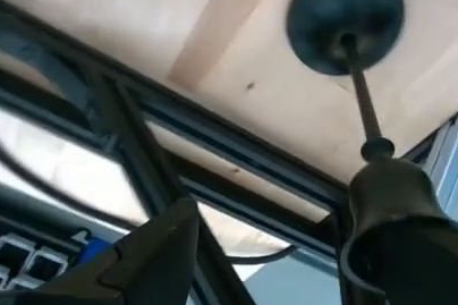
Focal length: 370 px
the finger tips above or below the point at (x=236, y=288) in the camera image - above
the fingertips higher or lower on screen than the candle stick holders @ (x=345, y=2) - lower
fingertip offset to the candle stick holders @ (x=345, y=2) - 49 millimeters right, 60 millimeters up, 135 millimeters forward
